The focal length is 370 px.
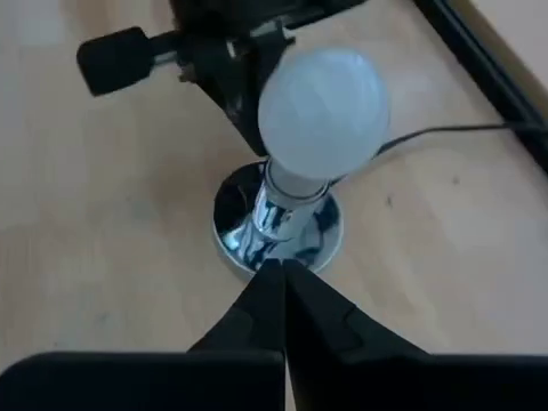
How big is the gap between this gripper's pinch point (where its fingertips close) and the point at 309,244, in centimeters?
16.5

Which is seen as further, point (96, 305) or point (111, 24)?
point (111, 24)

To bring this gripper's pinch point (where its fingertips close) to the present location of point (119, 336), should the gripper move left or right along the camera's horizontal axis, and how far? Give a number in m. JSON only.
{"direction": "left", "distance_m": 0.103}

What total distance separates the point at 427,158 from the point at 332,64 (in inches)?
8.58

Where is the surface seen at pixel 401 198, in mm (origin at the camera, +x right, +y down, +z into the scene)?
(107, -6, 323)

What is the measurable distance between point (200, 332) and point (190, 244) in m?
0.063

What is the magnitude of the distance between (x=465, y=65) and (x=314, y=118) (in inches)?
12.93

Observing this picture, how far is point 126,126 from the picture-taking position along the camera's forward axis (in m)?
0.302

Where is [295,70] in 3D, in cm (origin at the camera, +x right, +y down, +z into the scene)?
(0.9, -5.9, 16.2)

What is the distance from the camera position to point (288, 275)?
93 millimetres

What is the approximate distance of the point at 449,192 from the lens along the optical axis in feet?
1.098

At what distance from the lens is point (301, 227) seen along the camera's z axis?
0.860ft

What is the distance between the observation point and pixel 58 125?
0.955 ft

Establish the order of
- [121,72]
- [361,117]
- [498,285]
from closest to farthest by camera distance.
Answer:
[361,117], [121,72], [498,285]

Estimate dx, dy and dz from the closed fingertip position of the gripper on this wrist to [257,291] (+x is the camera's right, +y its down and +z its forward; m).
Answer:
(-0.005, 0.000, -0.028)

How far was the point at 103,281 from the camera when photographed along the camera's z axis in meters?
0.246

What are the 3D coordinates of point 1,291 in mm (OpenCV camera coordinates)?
(-181, 57, 230)

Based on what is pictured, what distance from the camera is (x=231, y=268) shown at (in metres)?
0.268

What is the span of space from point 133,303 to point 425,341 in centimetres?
20.8

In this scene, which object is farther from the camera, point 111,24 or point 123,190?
point 111,24

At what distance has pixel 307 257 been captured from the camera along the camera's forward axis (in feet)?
0.887

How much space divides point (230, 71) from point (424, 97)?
23.3 centimetres

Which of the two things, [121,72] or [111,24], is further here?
[111,24]

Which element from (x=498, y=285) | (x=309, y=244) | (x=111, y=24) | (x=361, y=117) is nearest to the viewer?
(x=361, y=117)

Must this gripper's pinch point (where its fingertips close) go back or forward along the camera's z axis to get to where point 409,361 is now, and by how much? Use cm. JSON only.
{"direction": "back", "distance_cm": 7.2}

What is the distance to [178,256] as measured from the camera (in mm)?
264

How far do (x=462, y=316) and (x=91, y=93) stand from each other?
0.970 feet
